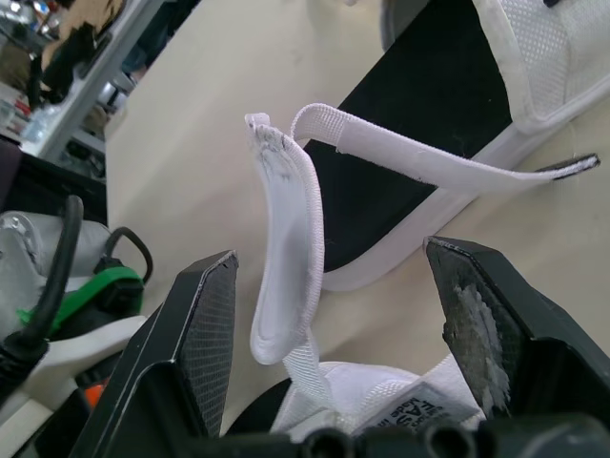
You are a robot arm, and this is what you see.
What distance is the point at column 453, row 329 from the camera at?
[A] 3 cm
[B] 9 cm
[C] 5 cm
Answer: [B]
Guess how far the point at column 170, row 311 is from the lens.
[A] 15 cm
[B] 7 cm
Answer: [B]
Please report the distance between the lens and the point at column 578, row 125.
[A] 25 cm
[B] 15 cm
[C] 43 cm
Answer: [B]
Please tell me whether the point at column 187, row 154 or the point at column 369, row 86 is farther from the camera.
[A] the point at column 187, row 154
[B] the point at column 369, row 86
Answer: [A]
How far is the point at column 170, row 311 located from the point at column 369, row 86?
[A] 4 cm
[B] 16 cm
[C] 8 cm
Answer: [B]
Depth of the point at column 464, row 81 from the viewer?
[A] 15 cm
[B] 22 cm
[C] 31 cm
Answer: [A]
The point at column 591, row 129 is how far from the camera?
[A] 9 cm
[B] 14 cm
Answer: [B]
